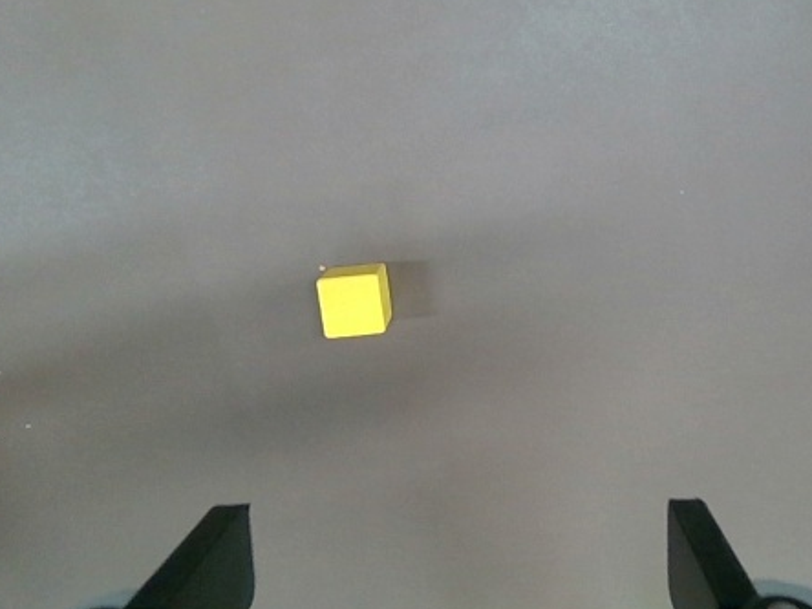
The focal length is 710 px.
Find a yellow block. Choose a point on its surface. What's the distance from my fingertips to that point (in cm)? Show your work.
Where the fingertips would meet: at (460, 514), depth ≈ 16.4 cm
Yellow block: at (353, 291), depth ≈ 55.1 cm
Forward = object depth − fingertip depth = 55.1 − 16.4 = 38.7 cm
Right of the fingertips ≈ -10.9 cm
Down from the fingertips ≈ -3.3 cm
Straight-line distance = √(forward² + right² + down²) = √(38.7² + (-10.9)² + (-3.3)²) = 40.3 cm
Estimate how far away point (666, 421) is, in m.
0.629
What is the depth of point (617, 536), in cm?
65.2
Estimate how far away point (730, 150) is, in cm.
58.3
